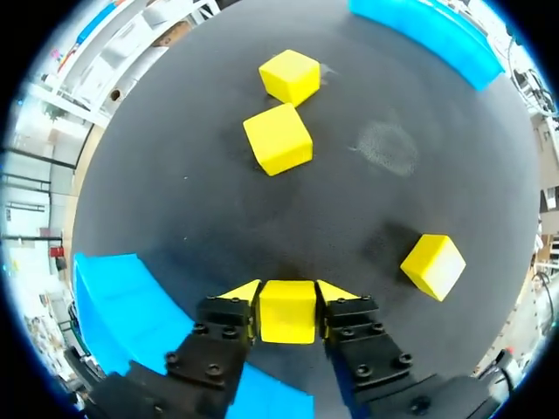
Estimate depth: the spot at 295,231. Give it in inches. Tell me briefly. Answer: 4.6 inches from the camera.
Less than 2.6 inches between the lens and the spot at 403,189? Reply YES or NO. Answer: NO
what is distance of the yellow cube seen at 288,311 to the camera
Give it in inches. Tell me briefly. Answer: Depth: 3.6 inches.
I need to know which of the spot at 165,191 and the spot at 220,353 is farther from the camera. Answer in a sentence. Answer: The spot at 165,191 is further away.
